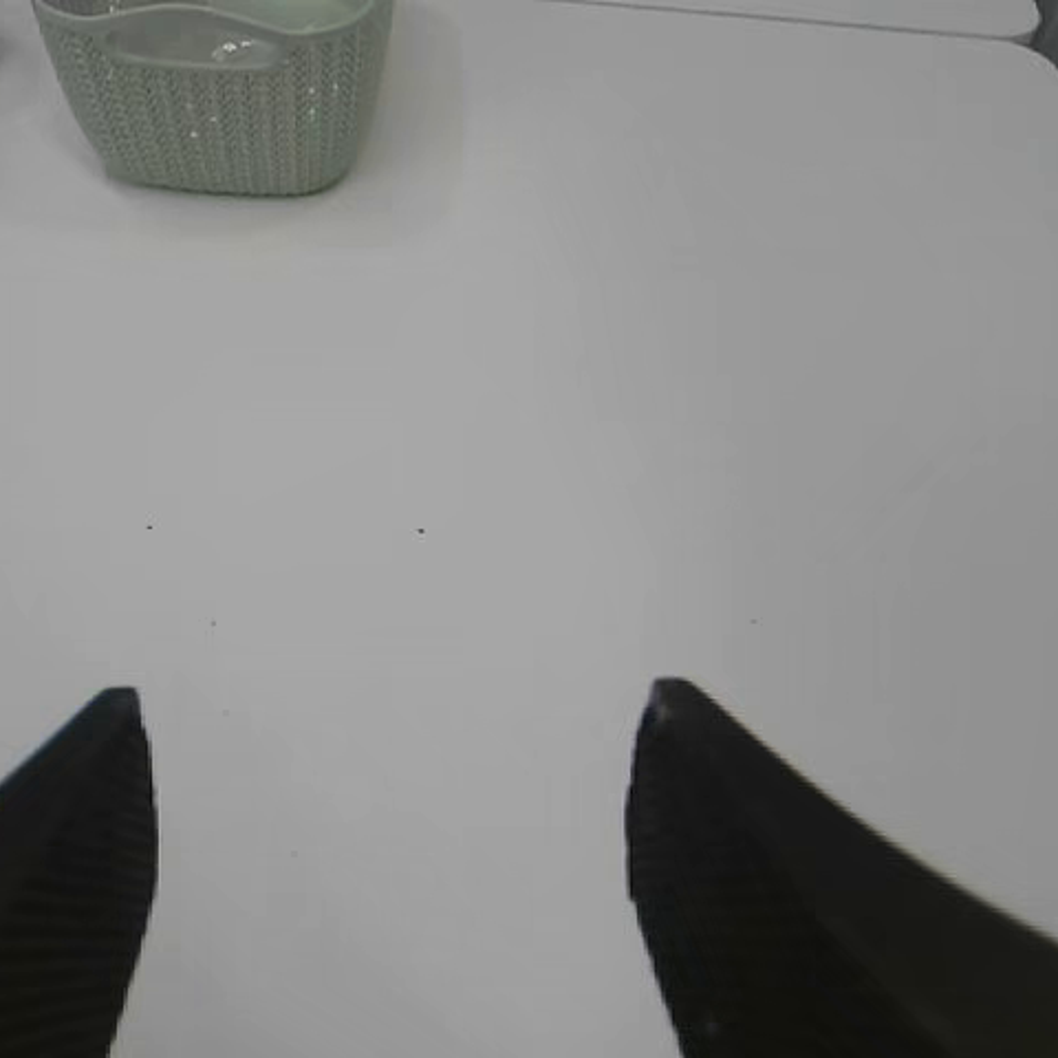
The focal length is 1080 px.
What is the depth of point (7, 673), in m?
0.36
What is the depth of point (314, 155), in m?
0.49
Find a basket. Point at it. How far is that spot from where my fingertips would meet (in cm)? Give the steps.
Where the fingertips would meet: pixel (386, 715), depth: about 12.1 cm
Basket: pixel (214, 100), depth: about 46.3 cm
Ahead = object depth - fingertip depth = 46.3 - 12.1 = 34.2 cm
Right of the fingertips: about -7.7 cm
Down from the fingertips: about -19.1 cm
Distance = sqrt(ahead^2 + right^2 + down^2) = sqrt(34.2^2 + (-7.7)^2 + (-19.1)^2) = 39.9 cm
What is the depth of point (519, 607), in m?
0.39
